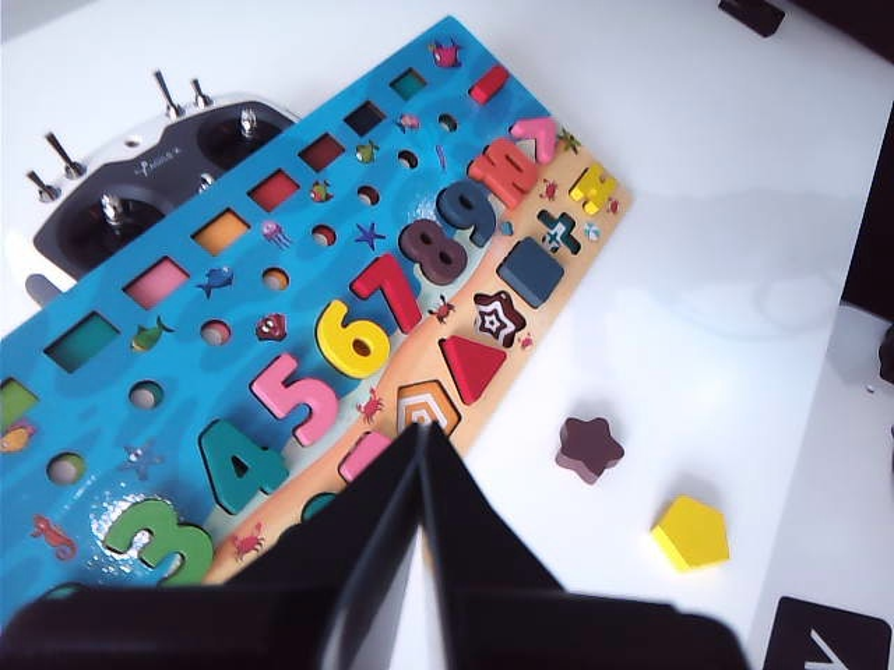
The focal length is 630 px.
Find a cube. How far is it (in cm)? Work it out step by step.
Location: (532, 271)
Edges: (510, 252), (553, 292)
Apparent size = sqrt((553 - 510)**2 + (292 - 252)**2) = 59 px
Physical size ~ 3.3 cm
Depth = focal length * physical size / apparent size = 630 * 3.3 / 59 = 35.2 cm
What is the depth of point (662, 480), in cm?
32.6
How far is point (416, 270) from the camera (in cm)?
33.0
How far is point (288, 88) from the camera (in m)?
0.398
